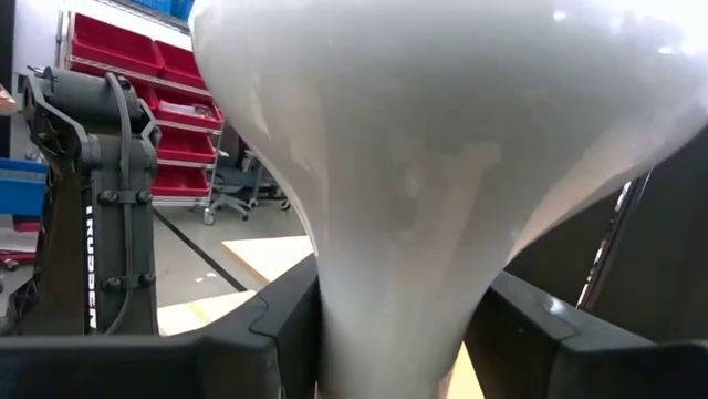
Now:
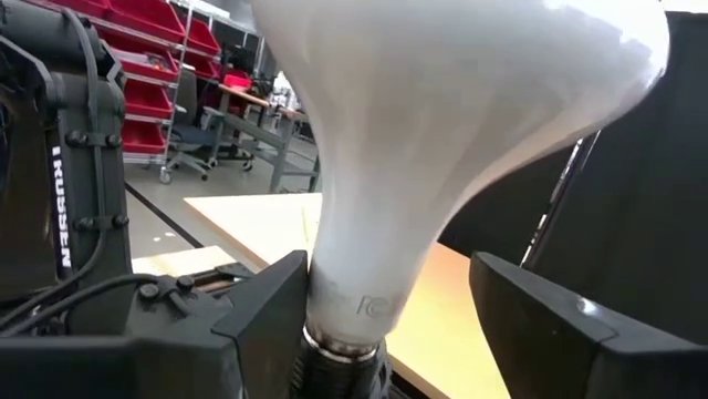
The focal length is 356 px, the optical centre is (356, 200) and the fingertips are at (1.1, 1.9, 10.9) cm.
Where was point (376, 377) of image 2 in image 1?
out of view
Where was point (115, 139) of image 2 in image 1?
[145, 195]
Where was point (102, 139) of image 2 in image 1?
[132, 196]
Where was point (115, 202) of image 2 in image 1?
[143, 259]
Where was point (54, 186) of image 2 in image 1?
[86, 245]
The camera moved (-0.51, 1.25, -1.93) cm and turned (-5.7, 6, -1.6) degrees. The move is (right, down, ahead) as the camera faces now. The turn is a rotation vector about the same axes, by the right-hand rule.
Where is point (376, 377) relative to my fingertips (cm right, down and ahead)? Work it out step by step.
Same point in image 1: out of view, so can't triangulate
Depth ≈ 11.3 cm
Right of the camera = (x - centre x) · depth / focal length = (376 - 356) · 11.3 / 356 = 0.6 cm
Down from the camera = (y - centre y) · depth / focal length = (377 - 200) · 11.3 / 356 = 5.6 cm
Offset = (right, down, depth) - fingertips = (0.6, 5.6, 11.3) - (1.1, 1.9, 10.9) = (-0.5, 3.7, 0.4) cm
Between the fingers? no
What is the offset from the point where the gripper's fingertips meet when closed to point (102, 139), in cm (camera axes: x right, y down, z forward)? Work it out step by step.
Same point in image 1: (132, 196)
Lens distortion: small
Corrected for the turn = (132, 196) rotated by (5.7, -6, 1.6) degrees = (75, 151)
Disparity in x = 75 - 102 = -27 px
Pixels from centre = 75 - 356 = -281 px
Depth = (focal length · move right - pixels from centre · move ahead) / disparity = (356 · (-0.51) - (-281) · (-1.93)) / (-27) = (-181.56 - 542.33) / (-27) = -723.89 / (-27) = 26.8 cm
Right of the camera ≈ -19.4 cm
Down from the camera ≈ -4.7 cm
Offset = (right, down, depth) - fingertips = (-19.4, -4.7, 26.8) - (1.1, 1.9, 10.9) = (-20.5, -6.6, 15.9) cm
Between the fingers? no
